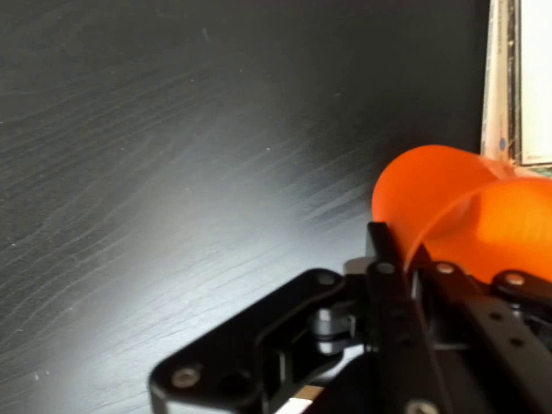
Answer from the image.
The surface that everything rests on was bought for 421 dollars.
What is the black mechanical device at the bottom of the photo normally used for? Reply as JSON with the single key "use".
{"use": "grasping and moving objects"}

Estimate the distance that separates the point at (477, 225) and the orange cup at (506, 227). In cm, please.
1.7 centimetres

Of the orange cup at (506, 227) and the point at (551, 356), which lies nearer to the camera?
the point at (551, 356)

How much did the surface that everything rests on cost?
It cost 421 dollars.

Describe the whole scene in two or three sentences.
A black mechanical gripper reaches in from the bottom and has hold of the rim of an orange cup. The surface below is dark with a visible wood grain and a bright patch of reflected light. At the top right is part of a flat, pale object with a dark border.

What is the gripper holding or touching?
An orange cup

Is it the point at (484, 104) or the point at (78, 178) that's farther from the camera?
the point at (78, 178)

